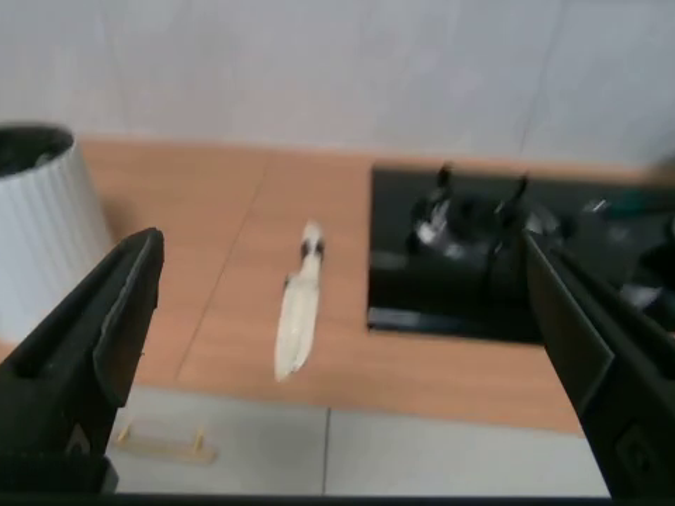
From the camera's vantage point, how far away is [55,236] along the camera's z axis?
0.445 metres

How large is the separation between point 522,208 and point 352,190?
0.241m

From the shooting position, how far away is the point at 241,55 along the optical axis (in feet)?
2.667

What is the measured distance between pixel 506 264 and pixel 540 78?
1.408 feet

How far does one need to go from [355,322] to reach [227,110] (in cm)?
57.0

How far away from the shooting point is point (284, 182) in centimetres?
70.6

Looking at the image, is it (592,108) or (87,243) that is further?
(592,108)

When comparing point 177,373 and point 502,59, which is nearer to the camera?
point 177,373

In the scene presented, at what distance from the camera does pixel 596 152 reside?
0.908 metres

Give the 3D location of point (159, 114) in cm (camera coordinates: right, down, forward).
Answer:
(-35.5, -27.7, 89.5)

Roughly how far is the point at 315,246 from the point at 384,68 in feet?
1.348

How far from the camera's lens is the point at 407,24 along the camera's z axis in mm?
770

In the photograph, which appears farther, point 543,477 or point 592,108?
point 592,108

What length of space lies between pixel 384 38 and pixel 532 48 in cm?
24.7

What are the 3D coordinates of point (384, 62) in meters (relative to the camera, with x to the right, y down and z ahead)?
(0.081, -0.334, 0.811)

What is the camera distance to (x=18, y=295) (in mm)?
442

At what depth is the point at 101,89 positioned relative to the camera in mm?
868

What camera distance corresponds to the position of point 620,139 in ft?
2.922

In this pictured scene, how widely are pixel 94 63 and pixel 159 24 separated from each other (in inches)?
6.38

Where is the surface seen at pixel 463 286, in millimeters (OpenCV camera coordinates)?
(146, 38, 549)

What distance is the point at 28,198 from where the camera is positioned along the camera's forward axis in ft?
1.337
